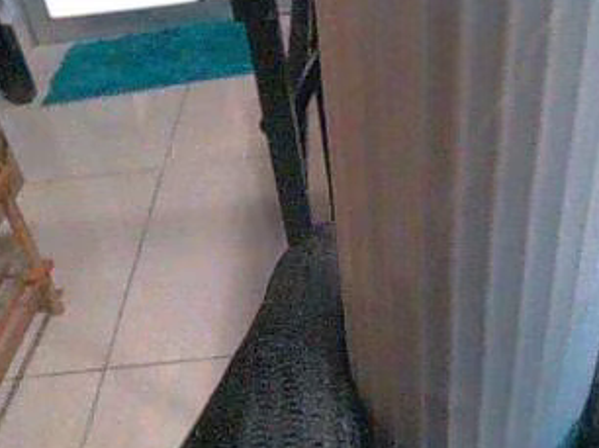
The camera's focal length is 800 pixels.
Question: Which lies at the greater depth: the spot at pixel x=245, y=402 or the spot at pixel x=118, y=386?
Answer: spot at pixel x=118, y=386

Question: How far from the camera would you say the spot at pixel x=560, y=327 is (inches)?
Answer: 2.3

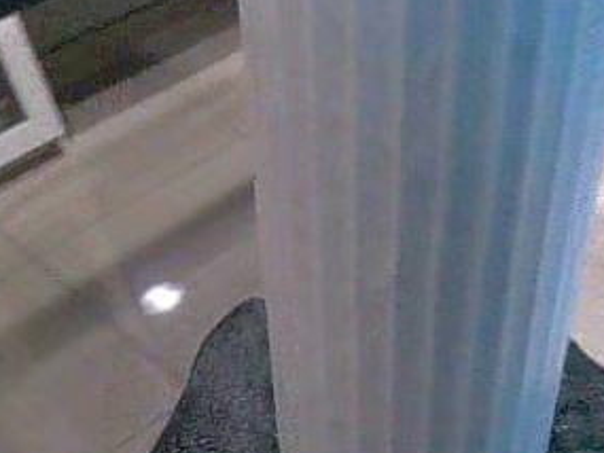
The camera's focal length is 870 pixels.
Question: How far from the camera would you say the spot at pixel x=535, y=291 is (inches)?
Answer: 2.2

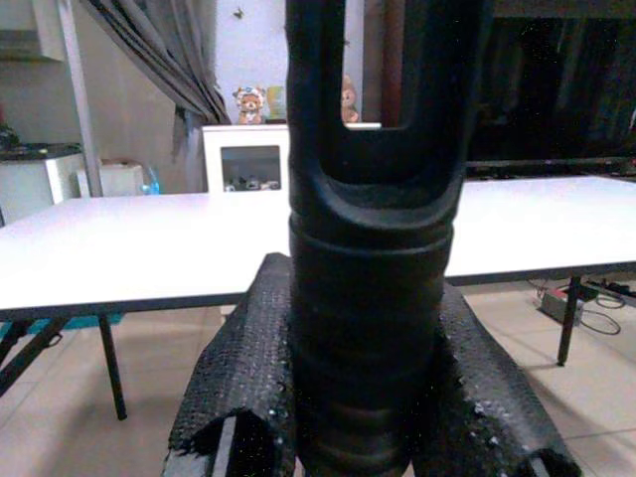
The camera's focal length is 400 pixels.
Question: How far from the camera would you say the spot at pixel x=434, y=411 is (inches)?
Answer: 2.5

